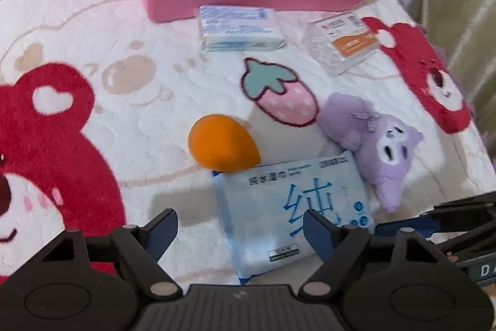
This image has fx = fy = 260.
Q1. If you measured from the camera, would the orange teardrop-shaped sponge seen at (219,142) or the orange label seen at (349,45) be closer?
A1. orange teardrop-shaped sponge

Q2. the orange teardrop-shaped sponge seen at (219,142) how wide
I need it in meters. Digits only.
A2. 0.04

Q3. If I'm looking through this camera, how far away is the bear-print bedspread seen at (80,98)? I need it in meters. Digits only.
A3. 0.18

